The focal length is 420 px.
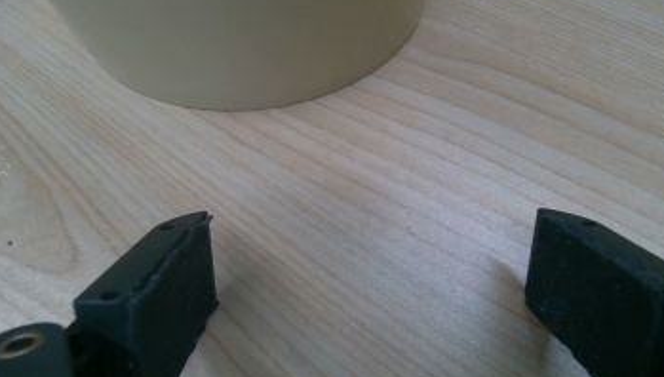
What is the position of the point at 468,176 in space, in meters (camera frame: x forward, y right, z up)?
(0.119, 0.040, 0.003)

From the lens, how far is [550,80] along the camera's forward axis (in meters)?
0.139

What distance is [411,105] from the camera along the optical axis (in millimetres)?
133

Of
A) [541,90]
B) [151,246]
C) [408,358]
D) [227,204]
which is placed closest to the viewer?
[151,246]

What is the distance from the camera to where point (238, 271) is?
0.105 meters

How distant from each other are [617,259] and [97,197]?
0.124m

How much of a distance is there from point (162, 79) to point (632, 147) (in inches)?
5.61

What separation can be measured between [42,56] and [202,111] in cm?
6.6

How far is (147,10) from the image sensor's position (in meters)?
0.103

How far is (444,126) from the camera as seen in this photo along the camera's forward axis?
5.08 inches

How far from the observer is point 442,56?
0.145 meters

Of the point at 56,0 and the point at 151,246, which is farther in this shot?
the point at 56,0

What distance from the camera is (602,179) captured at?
0.118 meters

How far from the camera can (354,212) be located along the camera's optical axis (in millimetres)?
114

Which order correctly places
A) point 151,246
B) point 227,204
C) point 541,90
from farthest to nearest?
point 541,90
point 227,204
point 151,246

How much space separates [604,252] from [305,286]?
6.4 centimetres

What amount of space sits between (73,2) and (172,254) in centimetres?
8.3

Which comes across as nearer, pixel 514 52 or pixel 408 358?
pixel 408 358

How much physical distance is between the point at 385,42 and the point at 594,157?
0.073 m

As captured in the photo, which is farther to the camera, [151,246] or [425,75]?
[425,75]

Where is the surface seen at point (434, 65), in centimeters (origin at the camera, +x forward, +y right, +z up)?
(14.3, 3.5, 4.2)

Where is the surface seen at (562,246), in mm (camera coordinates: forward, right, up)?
(76, 43, -11)

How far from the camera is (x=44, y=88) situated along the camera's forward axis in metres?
0.139
